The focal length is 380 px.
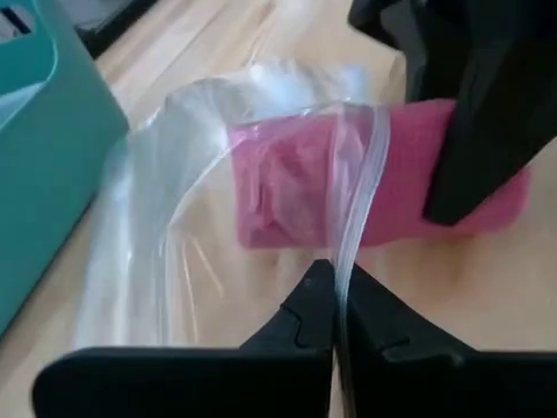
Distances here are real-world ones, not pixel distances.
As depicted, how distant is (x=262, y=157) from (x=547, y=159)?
13.6 centimetres

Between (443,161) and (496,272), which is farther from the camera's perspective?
(496,272)

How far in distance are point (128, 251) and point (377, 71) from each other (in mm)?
195

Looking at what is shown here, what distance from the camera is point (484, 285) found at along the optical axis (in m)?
0.141

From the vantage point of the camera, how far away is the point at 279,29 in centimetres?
33.9

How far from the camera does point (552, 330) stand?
0.124 m

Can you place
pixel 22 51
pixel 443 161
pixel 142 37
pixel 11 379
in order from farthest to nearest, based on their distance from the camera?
pixel 142 37
pixel 22 51
pixel 11 379
pixel 443 161

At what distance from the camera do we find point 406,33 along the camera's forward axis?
5.82 inches

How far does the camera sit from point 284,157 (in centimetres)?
11.8

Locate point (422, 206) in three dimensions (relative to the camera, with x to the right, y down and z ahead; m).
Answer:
(0.048, -0.001, 0.123)

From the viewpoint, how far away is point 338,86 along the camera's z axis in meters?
0.251

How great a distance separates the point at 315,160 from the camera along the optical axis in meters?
0.118

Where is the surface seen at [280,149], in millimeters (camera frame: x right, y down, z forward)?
(1, -19, 118)

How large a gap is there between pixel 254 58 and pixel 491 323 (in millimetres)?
271

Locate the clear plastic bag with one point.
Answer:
[180,199]

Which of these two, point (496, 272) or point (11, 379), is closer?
point (496, 272)

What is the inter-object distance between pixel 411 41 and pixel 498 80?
2.15 inches

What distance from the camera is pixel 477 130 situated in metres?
0.109
